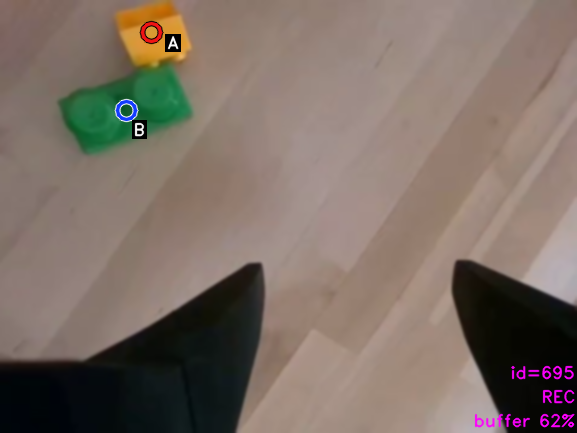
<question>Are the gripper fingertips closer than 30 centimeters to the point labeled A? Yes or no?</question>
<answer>yes</answer>
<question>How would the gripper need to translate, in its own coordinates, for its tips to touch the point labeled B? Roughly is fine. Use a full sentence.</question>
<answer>Expressed in the hand's own frame, the displacement to the point labeled B is 11 centimeters to the left, 4 centimeters up and 12 centimeters forward.</answer>
